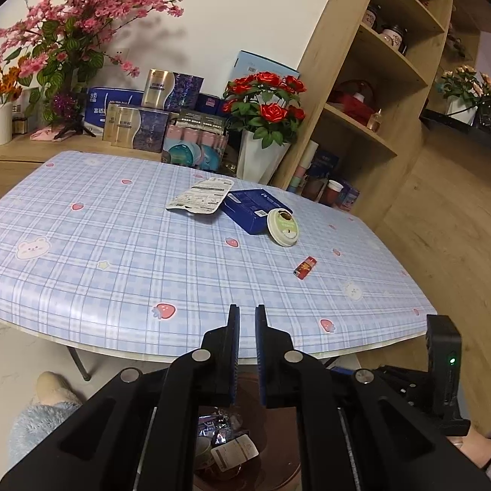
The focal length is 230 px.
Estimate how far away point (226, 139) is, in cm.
67.5
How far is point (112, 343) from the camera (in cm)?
23.0
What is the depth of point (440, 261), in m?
0.65
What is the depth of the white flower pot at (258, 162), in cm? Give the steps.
True size ≈ 14.1 cm
Opposite edges: (239, 153), (278, 165)
Size in the image = √((278 - 239)² + (165 - 153)²) = 41 px
Depth = focal length × true size / size in the image = 230 × 14.1 / 41 = 79.1 cm
